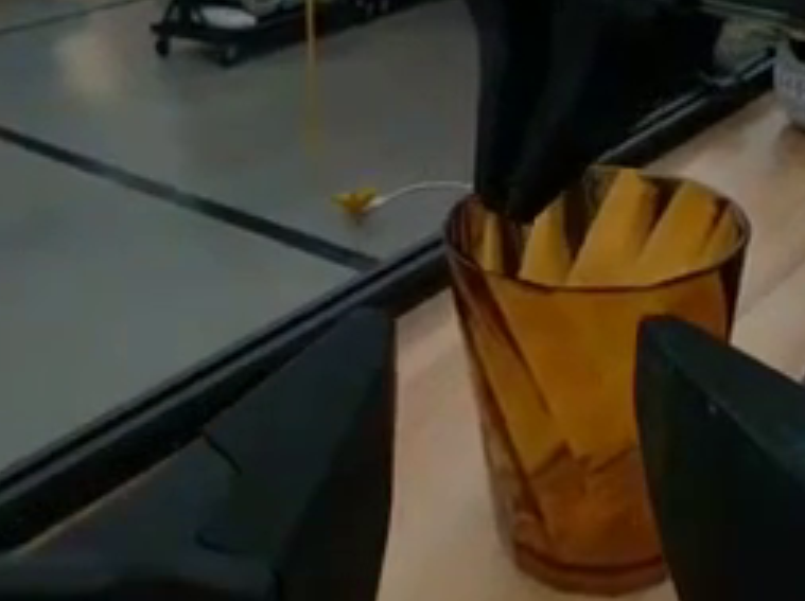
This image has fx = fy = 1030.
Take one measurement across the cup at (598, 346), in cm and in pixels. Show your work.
True size ≈ 13.3 cm
Opposite edges: (598, 166), (598, 593)
Size in the image = 593 - 166 = 427 px
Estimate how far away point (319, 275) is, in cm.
228.1
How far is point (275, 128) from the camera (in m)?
3.151
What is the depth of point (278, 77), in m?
3.625
